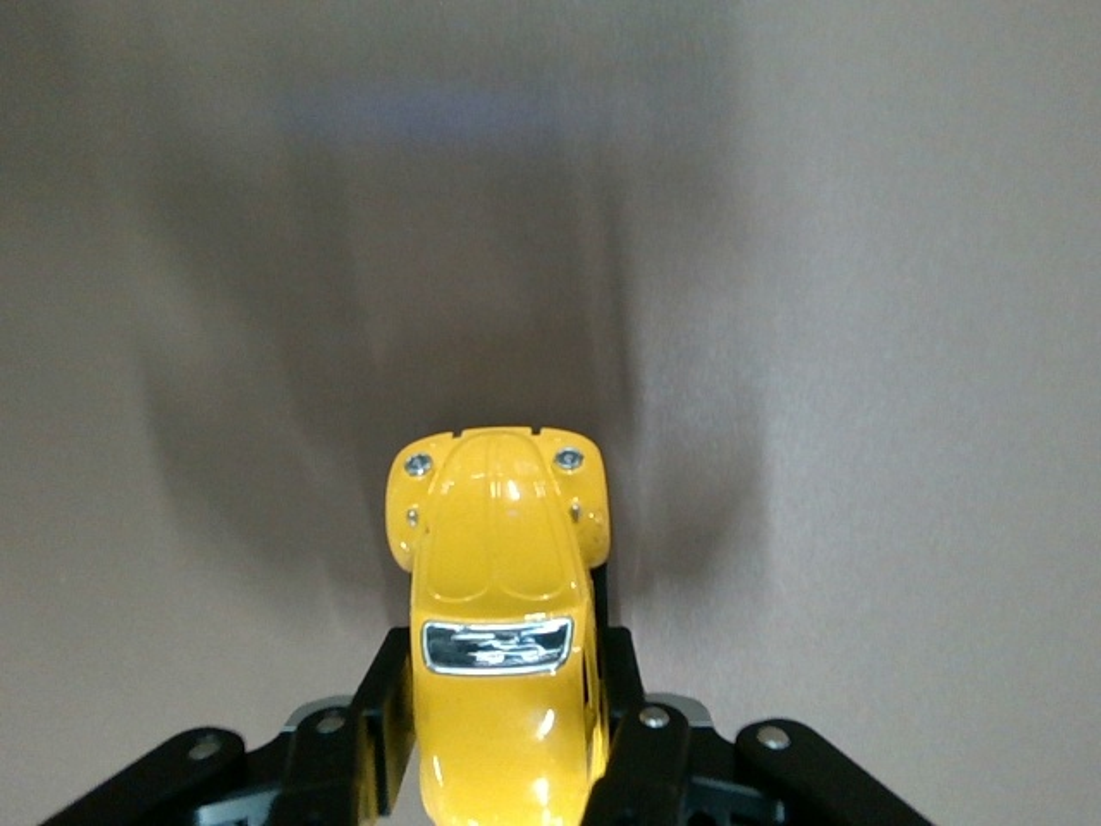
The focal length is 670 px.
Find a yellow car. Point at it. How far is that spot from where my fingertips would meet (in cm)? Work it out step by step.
Where the fingertips would meet: pixel (510, 658), depth ≈ 16.4 cm
Yellow car: pixel (499, 534), depth ≈ 12.8 cm
Forward = object depth − fingertip depth = 12.8 − 16.4 = -3.6 cm
Right of the fingertips ≈ 0.0 cm
Down from the fingertips ≈ -3.7 cm
Total distance = √(forward² + right² + down²) = √((-3.6)² + 0.0² + (-3.7)²) = 5.2 cm
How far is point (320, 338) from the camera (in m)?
0.148
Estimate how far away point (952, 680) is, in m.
0.161
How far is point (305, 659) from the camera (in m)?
0.169
